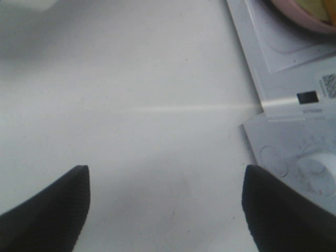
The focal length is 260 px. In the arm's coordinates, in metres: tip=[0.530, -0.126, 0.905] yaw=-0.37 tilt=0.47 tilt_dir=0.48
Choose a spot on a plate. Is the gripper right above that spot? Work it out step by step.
Plate: at (302, 14)
Spot straight below the gripper: (114, 143)
Error right in the picture ~ 0.167 m
Error up in the picture ~ 0.128 m
Picture right, in the arm's axes = (cos(yaw), sin(yaw)) = (cos(-0.37), sin(-0.37)) = (0.932, -0.362)
Picture up, in the arm's axes = (-sin(yaw), cos(yaw)) = (0.362, 0.932)
Move = error right * picture right + error up * picture up = 0.167 * (0.932, -0.362) + 0.128 * (0.362, 0.932) = (0.202, 0.059) m
New position = tip + move = (0.530, -0.126) + (0.202, 0.059) = (0.732, -0.067) m
Length of the move = sqrt(0.202**2 + 0.059**2) = 0.210 m
Lined up (within 0.02 m)? 0.210 >= 0.02, so no
